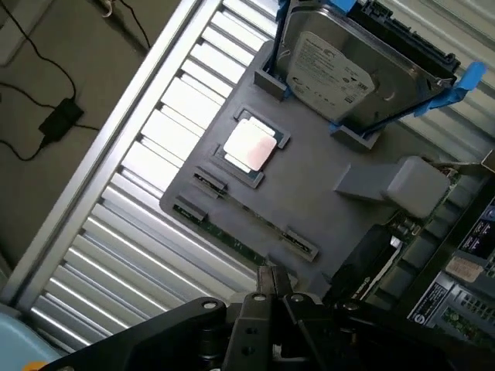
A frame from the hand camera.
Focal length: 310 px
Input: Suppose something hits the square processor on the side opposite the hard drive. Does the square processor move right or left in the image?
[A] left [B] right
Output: B
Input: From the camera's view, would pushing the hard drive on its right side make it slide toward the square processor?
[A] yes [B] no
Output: A
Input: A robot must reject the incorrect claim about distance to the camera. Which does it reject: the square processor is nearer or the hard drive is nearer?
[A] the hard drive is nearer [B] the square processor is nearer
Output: B
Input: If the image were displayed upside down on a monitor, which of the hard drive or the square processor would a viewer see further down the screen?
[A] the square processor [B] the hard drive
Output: B
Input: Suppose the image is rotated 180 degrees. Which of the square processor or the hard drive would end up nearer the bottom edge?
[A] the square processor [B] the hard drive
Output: B
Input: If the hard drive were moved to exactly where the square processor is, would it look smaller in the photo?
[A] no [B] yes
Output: B
